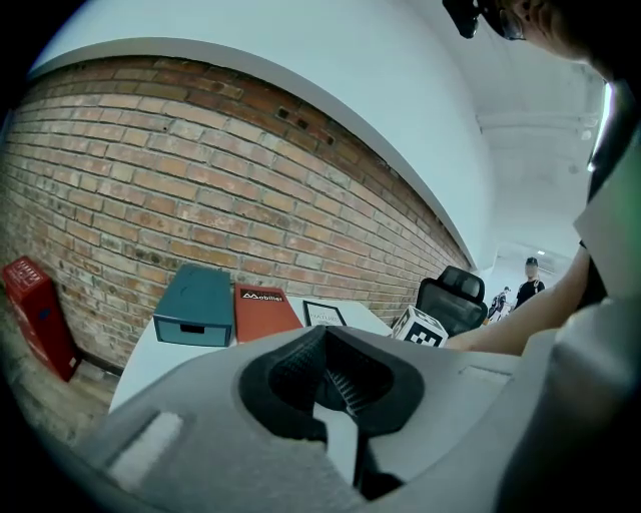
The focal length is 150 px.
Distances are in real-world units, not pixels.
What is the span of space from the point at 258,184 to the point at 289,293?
0.416 meters

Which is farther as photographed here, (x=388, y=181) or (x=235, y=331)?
(x=388, y=181)

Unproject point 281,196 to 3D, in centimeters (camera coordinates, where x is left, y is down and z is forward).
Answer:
(13.2, -19.2, 47.8)

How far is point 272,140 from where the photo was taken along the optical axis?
40.8cm

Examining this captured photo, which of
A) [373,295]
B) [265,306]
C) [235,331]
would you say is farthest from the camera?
[373,295]

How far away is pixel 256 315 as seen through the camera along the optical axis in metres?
0.355

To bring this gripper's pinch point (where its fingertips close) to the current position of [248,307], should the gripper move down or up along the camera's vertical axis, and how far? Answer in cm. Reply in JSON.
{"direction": "down", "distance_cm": 8.9}

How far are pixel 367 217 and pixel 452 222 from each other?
0.706 meters

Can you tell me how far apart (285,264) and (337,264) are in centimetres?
22.6

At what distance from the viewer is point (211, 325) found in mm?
232

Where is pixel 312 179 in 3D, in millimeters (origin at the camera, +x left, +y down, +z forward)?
(31, -266, 506)

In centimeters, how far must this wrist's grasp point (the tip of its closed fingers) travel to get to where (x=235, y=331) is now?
30.5

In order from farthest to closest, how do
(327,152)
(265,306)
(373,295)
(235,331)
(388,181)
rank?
1. (373,295)
2. (388,181)
3. (327,152)
4. (265,306)
5. (235,331)

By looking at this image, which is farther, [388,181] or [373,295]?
[373,295]

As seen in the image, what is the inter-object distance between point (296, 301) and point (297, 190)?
0.410 m

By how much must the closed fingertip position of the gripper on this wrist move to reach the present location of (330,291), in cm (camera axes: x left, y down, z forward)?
(-3.1, 11.6, 57.4)

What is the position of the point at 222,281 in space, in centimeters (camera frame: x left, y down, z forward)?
(27.9, 7.5, 38.1)

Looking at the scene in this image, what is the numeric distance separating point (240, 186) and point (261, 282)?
13.12 inches

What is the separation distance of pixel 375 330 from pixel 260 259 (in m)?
0.515

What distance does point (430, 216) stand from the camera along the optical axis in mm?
904

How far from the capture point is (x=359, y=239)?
0.674 metres

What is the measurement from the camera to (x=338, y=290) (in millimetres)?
702

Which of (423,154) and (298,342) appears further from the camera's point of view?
(423,154)

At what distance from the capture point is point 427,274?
1.111m

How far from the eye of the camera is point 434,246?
3.420 ft

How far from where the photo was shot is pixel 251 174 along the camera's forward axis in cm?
41.7

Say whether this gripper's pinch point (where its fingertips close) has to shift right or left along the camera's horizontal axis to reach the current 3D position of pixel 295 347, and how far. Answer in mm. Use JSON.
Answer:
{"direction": "left", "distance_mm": 21}
